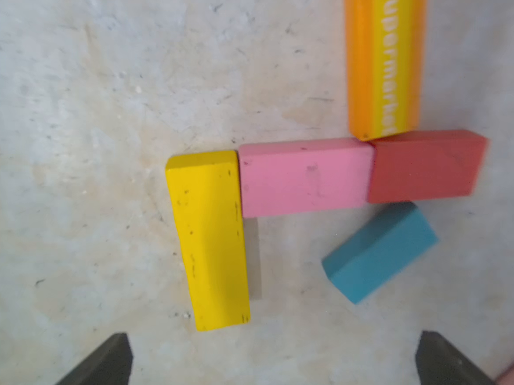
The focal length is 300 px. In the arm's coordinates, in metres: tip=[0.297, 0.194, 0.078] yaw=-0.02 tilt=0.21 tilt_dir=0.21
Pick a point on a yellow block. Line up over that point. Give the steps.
Yellow block: pixel (211, 240)
Where the gripper would land: (255, 220)
Gap right in the image ~ -0.022 m
Gap up in the image ~ 0.002 m
Image right, in the arm's axes = (cos(yaw), sin(yaw)) = (cos(-0.02), sin(-0.02)) = (1.000, -0.020)
Image up, in the arm's axes = (-sin(yaw), cos(yaw)) = (0.020, 1.000)
Move = gap right * image right + gap up * image up = -0.022 * (1.000, -0.020) + 0.002 * (0.020, 1.000) = (-0.022, 0.002) m
Goal = tip + move = (0.297, 0.194) + (-0.022, 0.002) = (0.275, 0.196) m
Length of the move = sqrt((-0.022)**2 + 0.002**2) = 0.022 m
Lined up already (within 0.02 m)? 0.022 >= 0.02, so no
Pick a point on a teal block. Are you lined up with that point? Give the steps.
Teal block: pixel (379, 251)
Where the gripper would land: (255, 220)
Gap right in the image ~ 0.063 m
Gap up in the image ~ -0.017 m
Image right, in the arm's axes = (cos(yaw), sin(yaw)) = (cos(-0.02), sin(-0.02)) = (1.000, -0.020)
Image up, in the arm's axes = (-sin(yaw), cos(yaw)) = (0.020, 1.000)
Move = gap right * image right + gap up * image up = 0.063 * (1.000, -0.020) + (-0.017) * (0.020, 1.000) = (0.063, -0.018) m
Goal = tip + move = (0.297, 0.194) + (0.063, -0.018) = (0.360, 0.176) m
Length of the move = sqrt(0.063**2 + (-0.018)**2) = 0.066 m
Lined up (within 0.02 m)? 0.066 >= 0.02, so no
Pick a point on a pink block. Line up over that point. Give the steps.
Pink block: pixel (305, 177)
Where the gripper would land: (255, 220)
Gap right in the image ~ 0.020 m
Gap up in the image ~ 0.028 m
Image right, in the arm's axes = (cos(yaw), sin(yaw)) = (cos(-0.02), sin(-0.02)) = (1.000, -0.020)
Image up, in the arm's axes = (-sin(yaw), cos(yaw)) = (0.020, 1.000)
Move = gap right * image right + gap up * image up = 0.020 * (1.000, -0.020) + 0.028 * (0.020, 1.000) = (0.021, 0.028) m
Goal = tip + move = (0.297, 0.194) + (0.021, 0.028) = (0.318, 0.222) m
Length of the move = sqrt(0.021**2 + 0.028**2) = 0.035 m
Lined up already (within 0.02 m)? 0.035 >= 0.02, so no
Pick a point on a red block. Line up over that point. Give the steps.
Red block: pixel (426, 167)
Where the gripper would land: (255, 220)
Gap right in the image ~ 0.078 m
Gap up in the image ~ 0.029 m
Image right, in the arm's axes = (cos(yaw), sin(yaw)) = (cos(-0.02), sin(-0.02)) = (1.000, -0.020)
Image up, in the arm's axes = (-sin(yaw), cos(yaw)) = (0.020, 1.000)
Move = gap right * image right + gap up * image up = 0.078 * (1.000, -0.020) + 0.029 * (0.020, 1.000) = (0.079, 0.027) m
Goal = tip + move = (0.297, 0.194) + (0.079, 0.027) = (0.376, 0.221) m
Length of the move = sqrt(0.079**2 + 0.027**2) = 0.083 m
Lined up already (within 0.02 m)? 0.083 >= 0.02, so no
